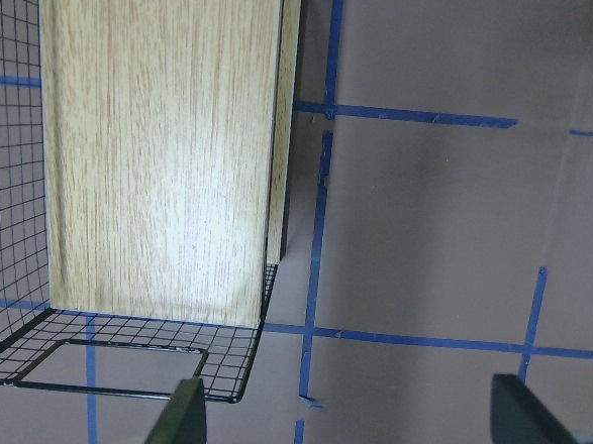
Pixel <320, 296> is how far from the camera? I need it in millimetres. 505 mm
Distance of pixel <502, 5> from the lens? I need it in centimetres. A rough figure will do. 43 cm
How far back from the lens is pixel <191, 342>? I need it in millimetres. 493 mm
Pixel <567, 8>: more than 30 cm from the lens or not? Yes
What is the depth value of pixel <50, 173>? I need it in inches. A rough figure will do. 14 in
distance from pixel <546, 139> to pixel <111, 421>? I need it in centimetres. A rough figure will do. 57 cm
